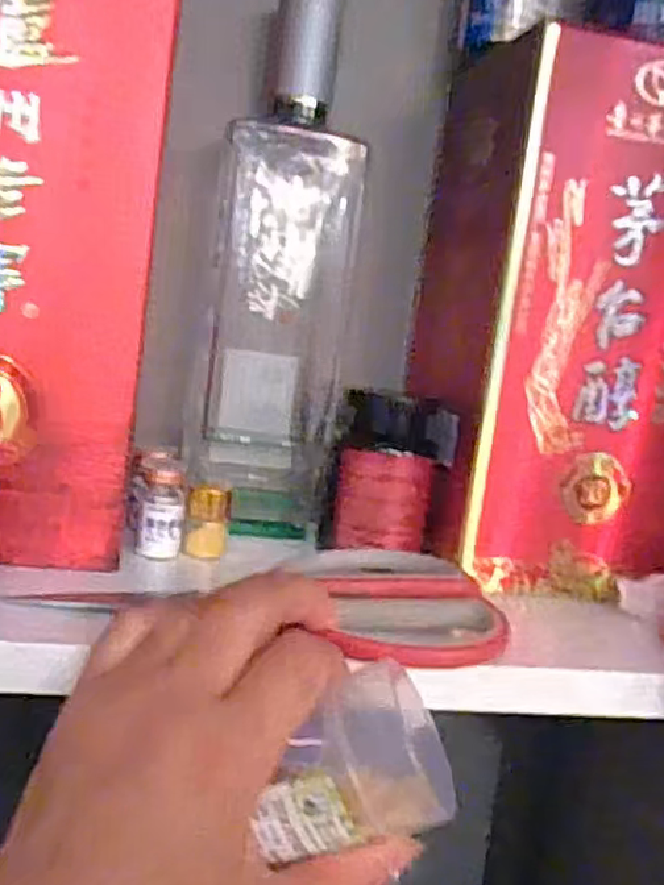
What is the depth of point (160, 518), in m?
0.376
